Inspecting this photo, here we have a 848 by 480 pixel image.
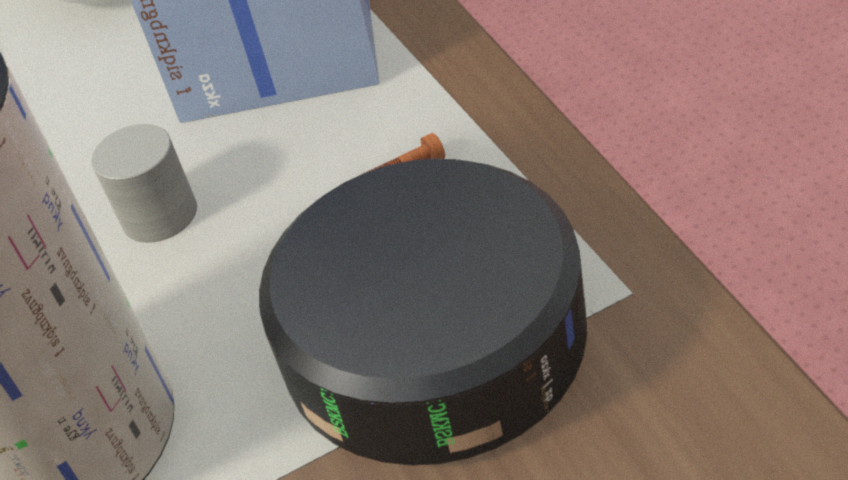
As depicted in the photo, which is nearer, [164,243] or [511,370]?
[511,370]

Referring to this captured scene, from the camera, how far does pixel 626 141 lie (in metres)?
1.52

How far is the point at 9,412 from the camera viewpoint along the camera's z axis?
27.6 centimetres

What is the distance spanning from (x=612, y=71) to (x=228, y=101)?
1.26 m

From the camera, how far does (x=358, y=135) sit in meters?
0.41

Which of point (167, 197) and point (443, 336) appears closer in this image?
point (443, 336)

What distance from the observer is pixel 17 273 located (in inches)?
10.20

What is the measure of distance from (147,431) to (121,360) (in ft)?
0.08

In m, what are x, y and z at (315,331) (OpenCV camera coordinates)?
(-0.027, 0.023, 0.302)

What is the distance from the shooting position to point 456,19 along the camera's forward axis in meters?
0.45

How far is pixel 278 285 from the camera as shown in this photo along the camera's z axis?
1.035ft

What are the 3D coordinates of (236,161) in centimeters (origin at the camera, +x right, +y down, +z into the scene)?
(-6.3, -2.6, 40.8)

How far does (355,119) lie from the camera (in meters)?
0.41

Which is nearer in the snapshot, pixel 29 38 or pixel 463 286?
pixel 463 286

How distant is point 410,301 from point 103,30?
9.19 inches

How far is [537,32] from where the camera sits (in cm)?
171.0

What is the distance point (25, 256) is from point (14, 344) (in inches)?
0.83

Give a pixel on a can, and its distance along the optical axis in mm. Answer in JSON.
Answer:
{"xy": [426, 310], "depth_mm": 301}
